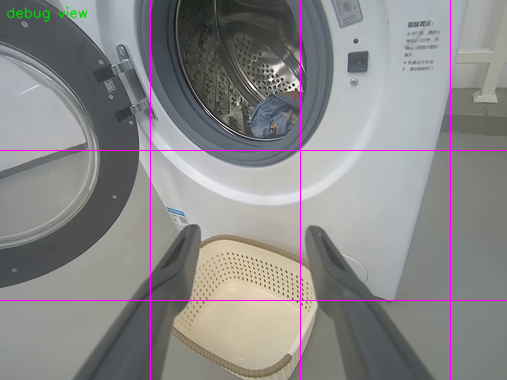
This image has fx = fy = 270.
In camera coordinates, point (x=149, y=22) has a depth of 39 cm.
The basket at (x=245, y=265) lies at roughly 60 cm from the camera.
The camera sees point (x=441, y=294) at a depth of 51 cm.
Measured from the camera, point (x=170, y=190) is 64 cm away.
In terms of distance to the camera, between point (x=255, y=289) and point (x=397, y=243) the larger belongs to point (x=255, y=289).
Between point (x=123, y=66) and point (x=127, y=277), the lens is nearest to point (x=123, y=66).
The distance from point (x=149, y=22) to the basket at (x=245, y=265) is 50 cm.
